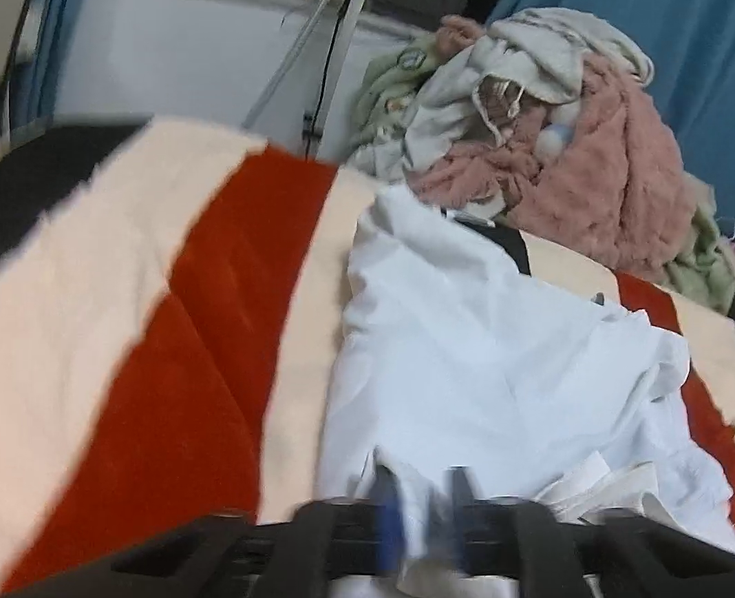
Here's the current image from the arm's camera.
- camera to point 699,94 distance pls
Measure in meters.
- 1.346m.
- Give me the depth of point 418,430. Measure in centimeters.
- 20.1cm.
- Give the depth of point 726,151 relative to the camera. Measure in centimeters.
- 145.7cm.
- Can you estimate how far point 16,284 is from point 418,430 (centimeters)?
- 21.9cm.
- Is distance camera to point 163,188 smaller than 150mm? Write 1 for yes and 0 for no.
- 0
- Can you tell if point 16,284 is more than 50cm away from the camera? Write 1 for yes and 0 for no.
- 0
